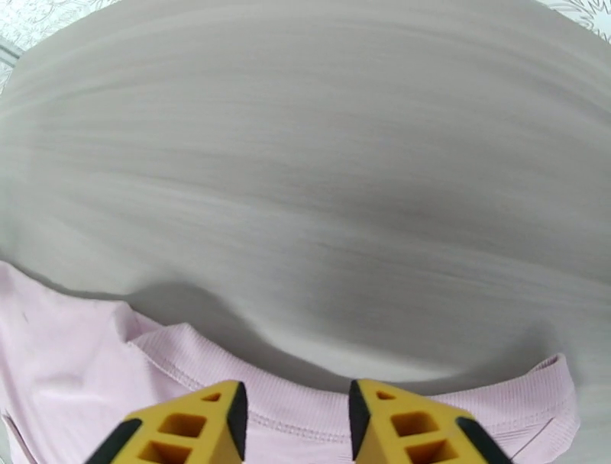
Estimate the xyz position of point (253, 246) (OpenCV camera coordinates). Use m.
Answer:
(-0.023, 0.004, 0.145)

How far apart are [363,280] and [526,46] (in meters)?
0.170

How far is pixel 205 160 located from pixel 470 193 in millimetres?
129

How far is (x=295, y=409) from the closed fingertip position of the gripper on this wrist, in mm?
50

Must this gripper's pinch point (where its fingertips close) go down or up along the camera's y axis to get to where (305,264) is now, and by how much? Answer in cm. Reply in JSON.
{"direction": "up", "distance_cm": 3.7}

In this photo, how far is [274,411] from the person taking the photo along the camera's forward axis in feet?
0.434

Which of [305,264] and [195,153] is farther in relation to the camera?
[195,153]

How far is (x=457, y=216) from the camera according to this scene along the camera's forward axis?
0.126 m

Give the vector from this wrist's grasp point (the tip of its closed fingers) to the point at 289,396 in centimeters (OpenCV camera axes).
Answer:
(-0.9, 2.3, 4.2)

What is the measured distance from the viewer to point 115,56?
195mm

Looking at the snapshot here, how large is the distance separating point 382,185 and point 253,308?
0.258 ft

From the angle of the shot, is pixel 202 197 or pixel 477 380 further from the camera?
pixel 202 197

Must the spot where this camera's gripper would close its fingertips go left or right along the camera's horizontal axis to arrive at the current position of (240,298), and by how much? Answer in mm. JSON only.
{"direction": "left", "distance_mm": 31}

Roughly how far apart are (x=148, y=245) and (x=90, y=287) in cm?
5.8

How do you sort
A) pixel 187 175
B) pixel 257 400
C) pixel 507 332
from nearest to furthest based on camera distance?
1. pixel 507 332
2. pixel 257 400
3. pixel 187 175

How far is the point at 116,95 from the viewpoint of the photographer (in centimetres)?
18.5

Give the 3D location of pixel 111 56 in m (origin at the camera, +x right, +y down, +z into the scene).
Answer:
(-0.162, -0.152, 0.198)

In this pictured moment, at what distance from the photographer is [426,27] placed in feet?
0.459

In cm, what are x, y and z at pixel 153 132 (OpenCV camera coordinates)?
(-8.9, -6.2, 16.9)

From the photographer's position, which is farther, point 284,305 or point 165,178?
point 165,178

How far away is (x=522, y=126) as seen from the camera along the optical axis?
0.122m

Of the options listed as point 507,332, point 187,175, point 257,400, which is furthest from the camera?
point 187,175

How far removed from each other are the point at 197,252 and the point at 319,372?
80mm

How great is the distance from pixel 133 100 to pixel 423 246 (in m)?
0.197

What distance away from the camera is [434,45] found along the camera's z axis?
0.451 feet

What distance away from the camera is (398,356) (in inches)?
4.89

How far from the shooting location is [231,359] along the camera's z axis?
0.140 meters
